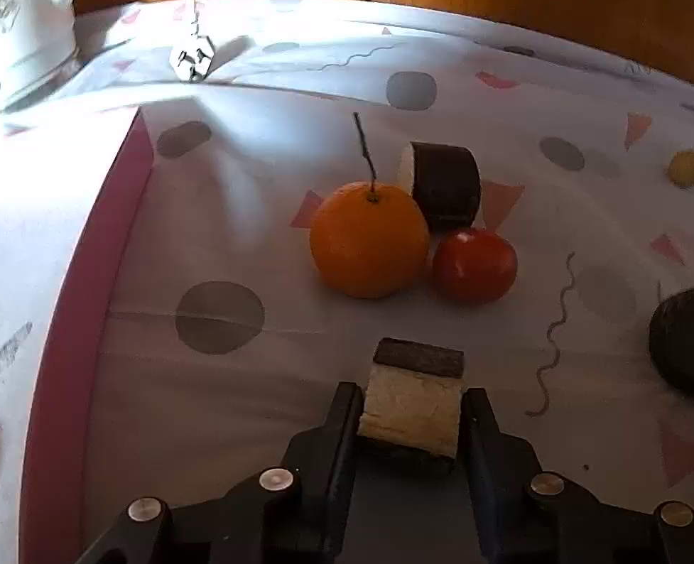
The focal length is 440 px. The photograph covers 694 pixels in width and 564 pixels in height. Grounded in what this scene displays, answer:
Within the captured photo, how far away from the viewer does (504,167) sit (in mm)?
217

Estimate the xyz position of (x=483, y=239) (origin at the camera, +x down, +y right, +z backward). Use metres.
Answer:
(-0.015, 0.047, -0.145)

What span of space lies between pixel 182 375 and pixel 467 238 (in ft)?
0.339

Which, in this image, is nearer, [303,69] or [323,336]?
[323,336]

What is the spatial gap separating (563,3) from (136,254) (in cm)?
41.5

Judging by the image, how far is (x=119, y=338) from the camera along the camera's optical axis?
13.3cm

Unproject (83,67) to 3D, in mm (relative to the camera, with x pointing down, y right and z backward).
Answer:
(-193, -251, -315)

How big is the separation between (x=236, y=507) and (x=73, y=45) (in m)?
0.422

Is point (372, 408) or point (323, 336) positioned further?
point (323, 336)

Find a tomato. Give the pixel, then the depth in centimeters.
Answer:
(474, 265), 14.3 centimeters

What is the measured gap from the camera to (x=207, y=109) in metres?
0.219

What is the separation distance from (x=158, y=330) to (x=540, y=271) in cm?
14.8

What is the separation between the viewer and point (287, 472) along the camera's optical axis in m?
0.080

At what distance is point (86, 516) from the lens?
0.305 ft

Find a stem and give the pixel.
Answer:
[363,146]

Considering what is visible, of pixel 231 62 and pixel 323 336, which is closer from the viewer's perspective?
pixel 323 336

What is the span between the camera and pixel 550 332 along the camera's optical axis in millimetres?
147

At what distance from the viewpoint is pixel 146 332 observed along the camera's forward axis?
135 mm

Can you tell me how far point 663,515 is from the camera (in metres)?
0.054
